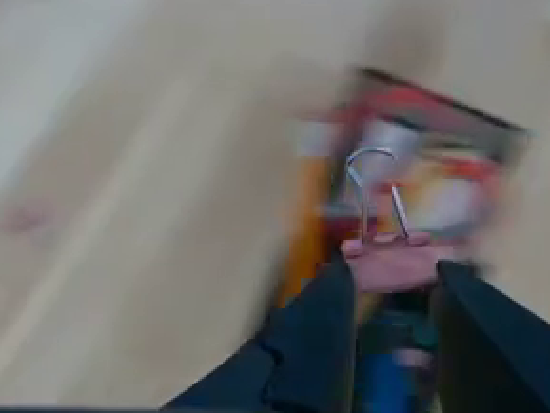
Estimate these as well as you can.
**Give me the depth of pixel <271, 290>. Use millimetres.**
The picture puts pixel <271, 290> at a depth of 360 millimetres.

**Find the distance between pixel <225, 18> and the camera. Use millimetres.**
Seen from the camera, pixel <225, 18> lies at a depth of 413 millimetres.

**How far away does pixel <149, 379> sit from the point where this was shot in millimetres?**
Pixel <149, 379> appears at a camera distance of 341 millimetres.

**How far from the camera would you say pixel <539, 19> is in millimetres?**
The estimated depth of pixel <539, 19> from the camera is 432 millimetres.

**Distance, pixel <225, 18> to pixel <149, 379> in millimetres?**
The direct distance between pixel <225, 18> and pixel <149, 379> works out to 233 millimetres.

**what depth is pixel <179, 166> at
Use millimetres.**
From the viewpoint of this photo, pixel <179, 166> is 379 millimetres away.

